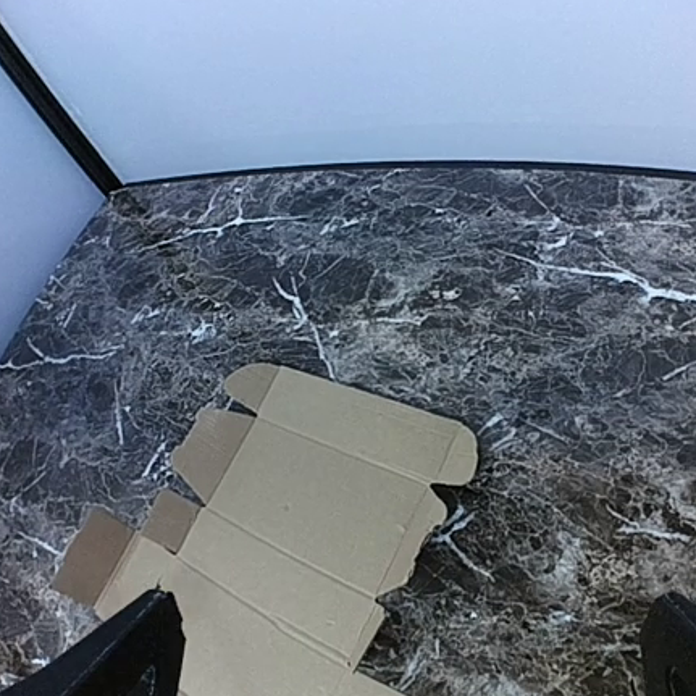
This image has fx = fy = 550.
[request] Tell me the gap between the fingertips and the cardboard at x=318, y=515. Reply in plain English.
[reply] The cardboard at x=318, y=515 is located 31.9 cm from the end effector's fingertips.
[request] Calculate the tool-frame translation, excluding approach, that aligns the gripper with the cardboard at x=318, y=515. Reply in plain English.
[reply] To center the cardboard at x=318, y=515 on the tool axis, the gripper moves 7.2 cm left and 19.4 cm down.
